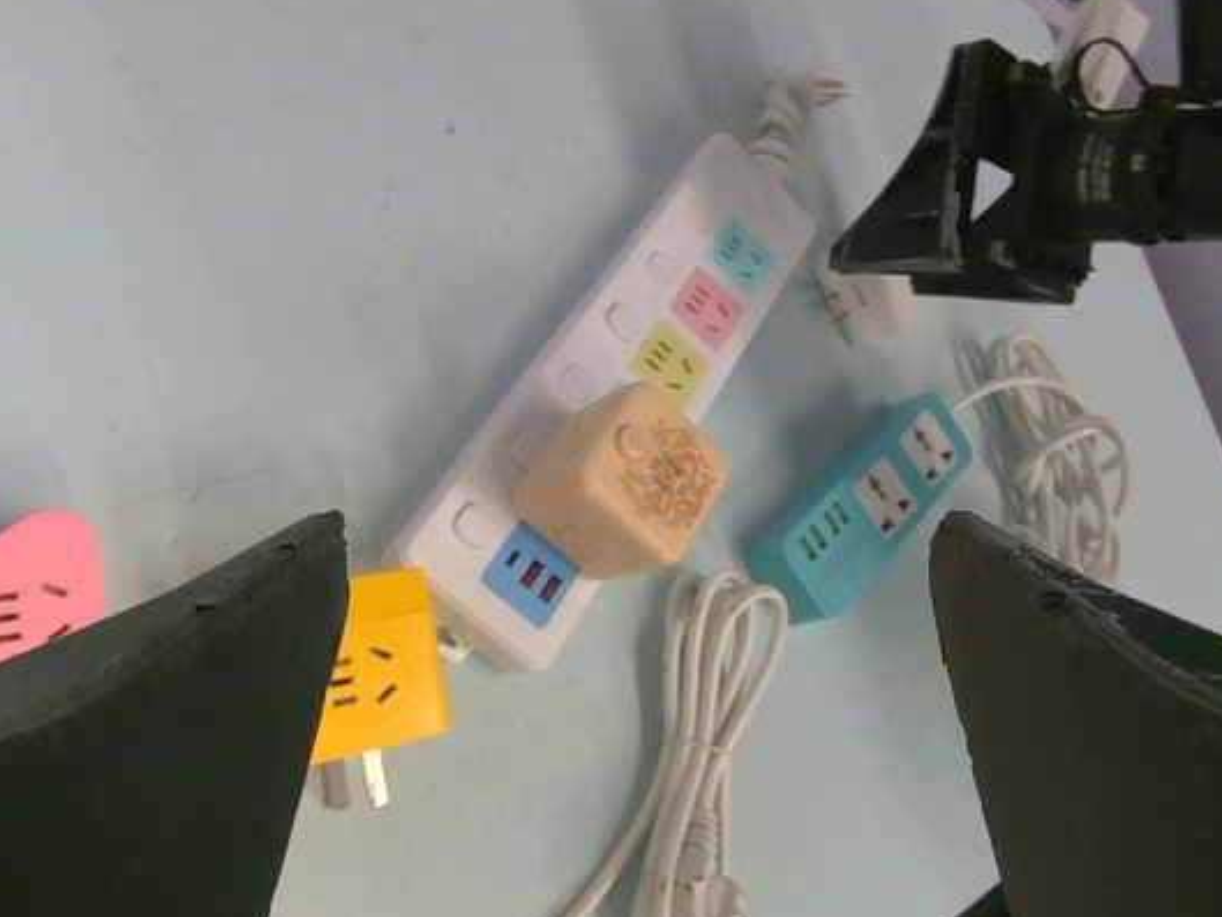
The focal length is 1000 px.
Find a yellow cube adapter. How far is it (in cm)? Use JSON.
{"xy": [384, 712], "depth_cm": 33.4}
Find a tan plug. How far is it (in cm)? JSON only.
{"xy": [629, 472], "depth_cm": 37.6}
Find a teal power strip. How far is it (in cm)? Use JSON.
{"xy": [821, 553], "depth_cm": 49.2}
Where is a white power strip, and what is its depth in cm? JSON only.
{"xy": [664, 322], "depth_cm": 48.1}
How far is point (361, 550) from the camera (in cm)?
40.4
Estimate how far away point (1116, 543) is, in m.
0.61
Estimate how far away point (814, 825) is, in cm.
48.2
